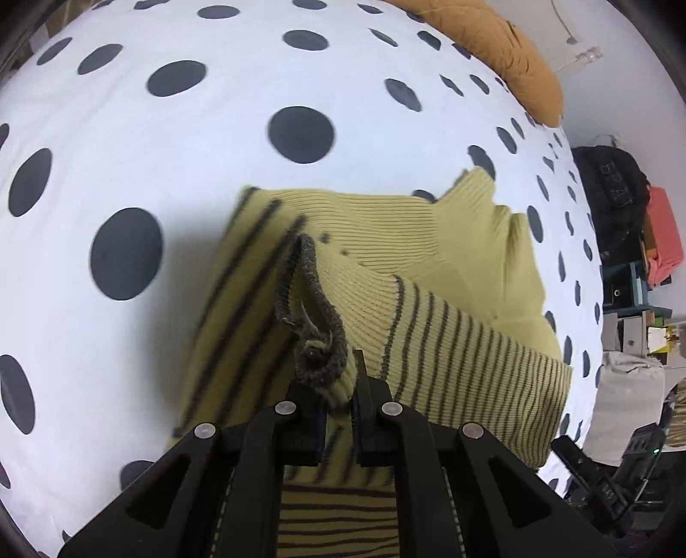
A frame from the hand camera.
[INFO] depth to pixel (x=275, y=252): 16.3 centimetres
[INFO] distance camera to pixel (x=519, y=231): 26.2 centimetres
[INFO] pixel (x=118, y=271) distance from viewpoint: 12.6 centimetres
[INFO] pixel (x=498, y=131) distance from lens: 36.6 centimetres
[INFO] pixel (x=321, y=207) z distance from camera: 18.7 centimetres
[INFO] range pixel (x=118, y=271) to pixel (x=241, y=348): 9.7 centimetres
